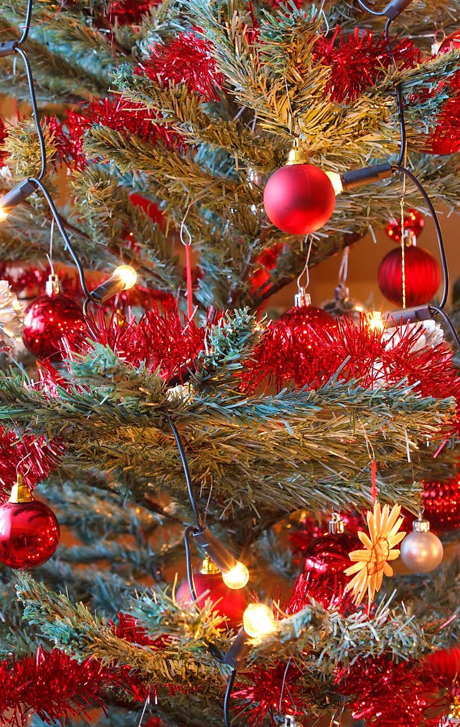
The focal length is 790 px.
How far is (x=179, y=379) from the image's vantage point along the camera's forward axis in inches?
19.5

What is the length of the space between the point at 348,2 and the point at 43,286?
1.72ft

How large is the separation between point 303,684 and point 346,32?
1.73ft

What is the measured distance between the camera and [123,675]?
0.57m

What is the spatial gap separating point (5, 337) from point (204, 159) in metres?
0.28

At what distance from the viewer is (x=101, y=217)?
698 millimetres

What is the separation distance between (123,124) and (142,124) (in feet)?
0.05

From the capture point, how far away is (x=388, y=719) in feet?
1.83

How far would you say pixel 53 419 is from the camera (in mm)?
478

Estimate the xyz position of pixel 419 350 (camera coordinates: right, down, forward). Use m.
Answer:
(0.13, -0.01, 0.56)

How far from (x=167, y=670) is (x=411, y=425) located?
23cm

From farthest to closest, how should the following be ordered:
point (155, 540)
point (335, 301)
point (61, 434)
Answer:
1. point (155, 540)
2. point (335, 301)
3. point (61, 434)

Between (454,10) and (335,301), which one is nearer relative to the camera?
(454,10)

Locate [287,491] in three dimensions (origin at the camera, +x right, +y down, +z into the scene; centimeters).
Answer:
(5, 10, 64)

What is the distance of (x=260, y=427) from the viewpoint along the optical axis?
0.51 m

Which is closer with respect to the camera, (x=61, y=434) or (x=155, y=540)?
(x=61, y=434)

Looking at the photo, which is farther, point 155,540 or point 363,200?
point 155,540

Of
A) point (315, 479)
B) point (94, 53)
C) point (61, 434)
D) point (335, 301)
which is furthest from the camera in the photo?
point (335, 301)

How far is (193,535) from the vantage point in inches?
19.0

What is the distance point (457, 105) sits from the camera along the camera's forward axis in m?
0.59

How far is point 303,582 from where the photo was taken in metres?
0.54

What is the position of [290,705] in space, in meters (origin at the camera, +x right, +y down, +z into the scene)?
(0.04, 0.23, 0.54)

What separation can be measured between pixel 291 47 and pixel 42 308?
0.97 ft
